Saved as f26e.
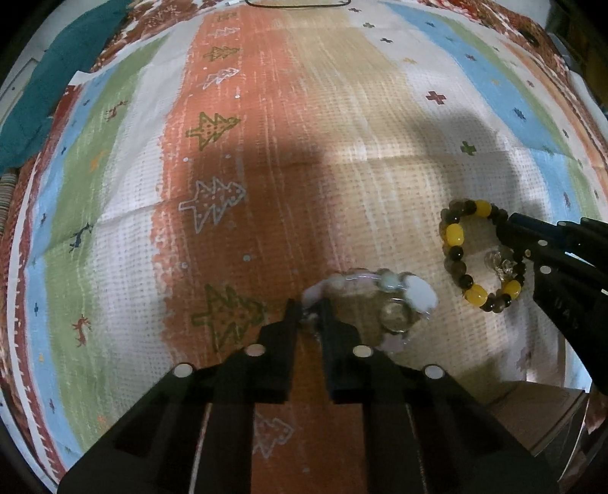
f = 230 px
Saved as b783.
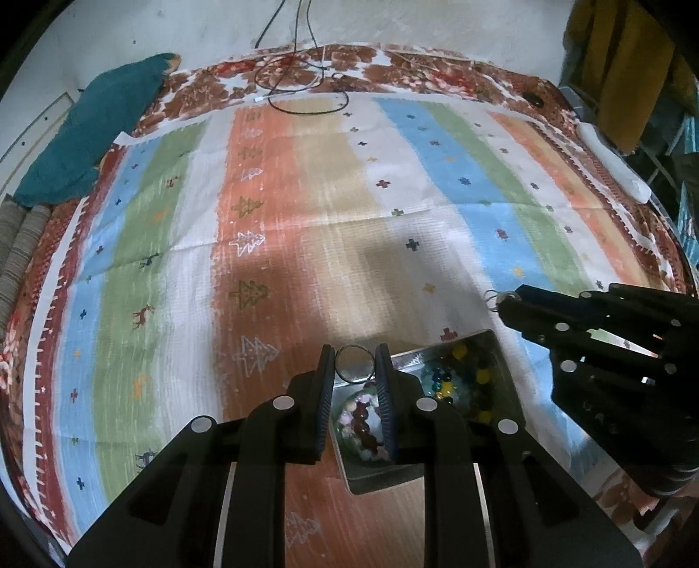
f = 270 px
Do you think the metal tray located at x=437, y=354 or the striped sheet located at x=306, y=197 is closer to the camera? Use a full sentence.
Of the striped sheet located at x=306, y=197 and the metal tray located at x=437, y=354, the one nearer the lens is the metal tray.
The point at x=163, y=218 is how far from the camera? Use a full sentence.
The point at x=163, y=218 appears at a camera distance of 307 millimeters.
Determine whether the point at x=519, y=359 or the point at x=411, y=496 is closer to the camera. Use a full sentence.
In the comparison between the point at x=519, y=359 and the point at x=411, y=496, the closer to the camera is the point at x=411, y=496.
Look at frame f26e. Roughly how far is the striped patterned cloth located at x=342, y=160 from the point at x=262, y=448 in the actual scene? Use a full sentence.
The distance separating the striped patterned cloth located at x=342, y=160 and the point at x=262, y=448 is roughly 175 millimeters.
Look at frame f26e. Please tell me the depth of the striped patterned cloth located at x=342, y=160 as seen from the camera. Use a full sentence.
The striped patterned cloth located at x=342, y=160 appears at a camera distance of 136 millimeters.
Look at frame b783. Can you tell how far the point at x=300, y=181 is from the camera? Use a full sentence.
The point at x=300, y=181 has a depth from the camera of 353 millimeters.
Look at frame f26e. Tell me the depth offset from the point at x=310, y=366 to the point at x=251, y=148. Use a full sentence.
The extra depth of the point at x=251, y=148 over the point at x=310, y=366 is 32 millimeters.
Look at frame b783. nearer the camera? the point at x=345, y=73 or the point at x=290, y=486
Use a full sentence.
Out of the point at x=345, y=73 and the point at x=290, y=486, closest to the camera is the point at x=290, y=486.
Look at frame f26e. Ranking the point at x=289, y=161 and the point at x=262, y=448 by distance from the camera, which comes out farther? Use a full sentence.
Between the point at x=289, y=161 and the point at x=262, y=448, the more distant from the lens is the point at x=289, y=161.
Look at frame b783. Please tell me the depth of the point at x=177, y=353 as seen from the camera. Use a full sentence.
From the lens, the point at x=177, y=353 is about 222 millimeters away.
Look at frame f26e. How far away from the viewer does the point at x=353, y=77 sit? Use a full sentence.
The range from the camera to the point at x=353, y=77 is 156 millimeters.
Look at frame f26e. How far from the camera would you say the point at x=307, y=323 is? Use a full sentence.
Looking through the camera, the point at x=307, y=323 is about 112 millimeters away.
